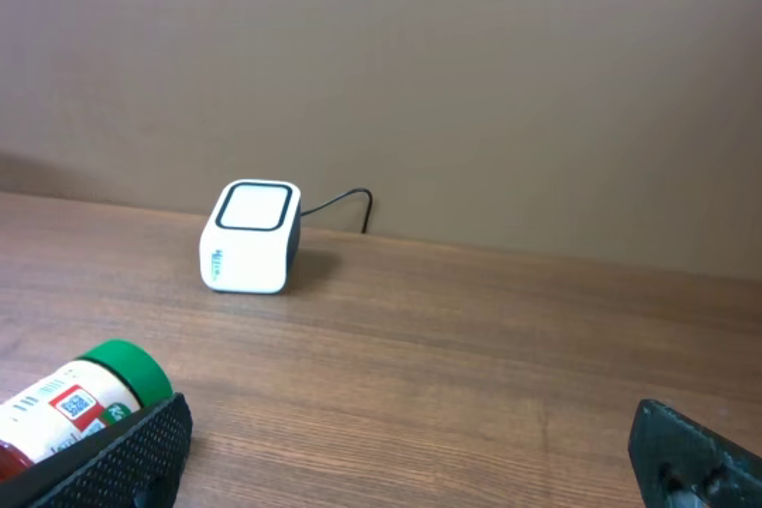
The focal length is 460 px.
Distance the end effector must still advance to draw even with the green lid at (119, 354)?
Something like 161 millimeters.
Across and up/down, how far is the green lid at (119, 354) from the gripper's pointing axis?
It's 185 millimeters left and 106 millimeters down.
